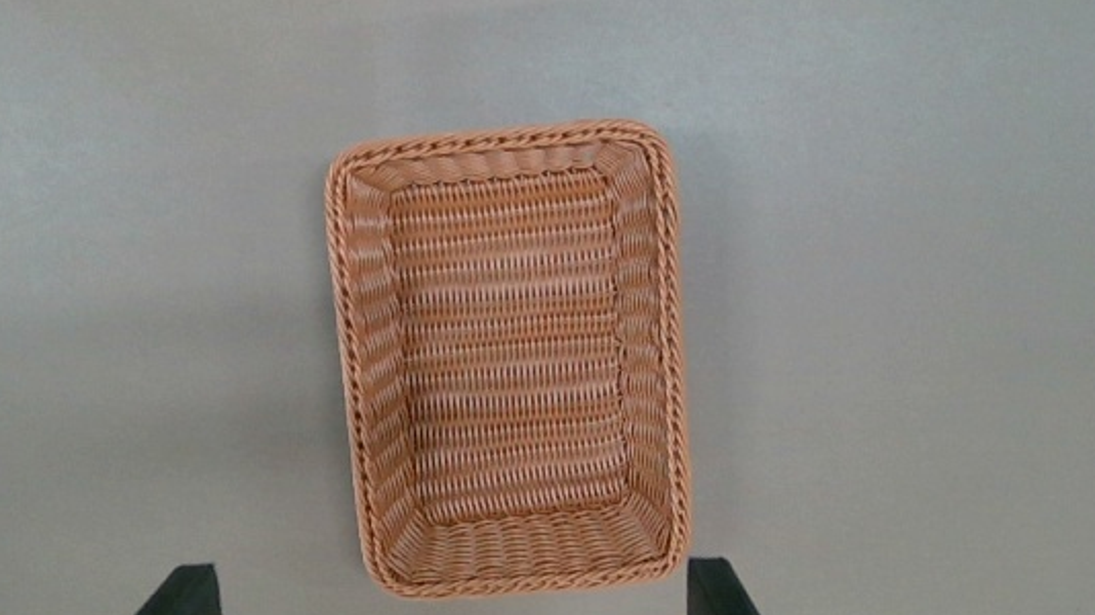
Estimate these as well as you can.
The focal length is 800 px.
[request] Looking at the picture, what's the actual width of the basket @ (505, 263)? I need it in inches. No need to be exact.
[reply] 9 inches
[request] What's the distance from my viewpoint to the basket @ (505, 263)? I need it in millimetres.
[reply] 609 millimetres
